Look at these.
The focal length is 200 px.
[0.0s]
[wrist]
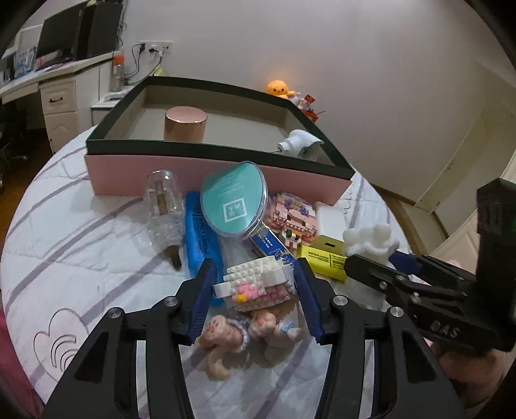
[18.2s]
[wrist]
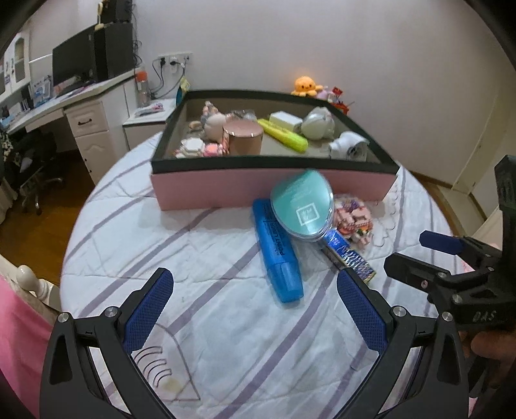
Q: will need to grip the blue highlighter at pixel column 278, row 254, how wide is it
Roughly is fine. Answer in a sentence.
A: I'd put it at 3 centimetres.
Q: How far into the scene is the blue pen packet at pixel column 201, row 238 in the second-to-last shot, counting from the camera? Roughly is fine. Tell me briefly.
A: Estimated at 15 centimetres.
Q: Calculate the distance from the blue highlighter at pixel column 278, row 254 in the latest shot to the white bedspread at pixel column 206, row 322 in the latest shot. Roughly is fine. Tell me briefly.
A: Close to 8 centimetres.
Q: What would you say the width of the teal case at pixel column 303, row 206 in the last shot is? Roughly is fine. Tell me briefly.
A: Maybe 5 centimetres.
